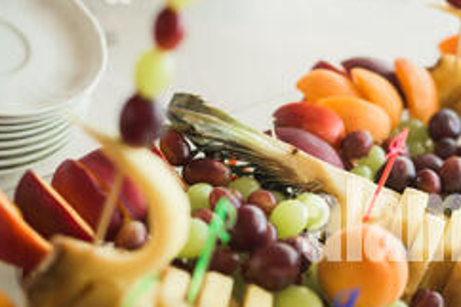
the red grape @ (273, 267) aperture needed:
2.1 cm
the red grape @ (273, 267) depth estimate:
59.2 cm
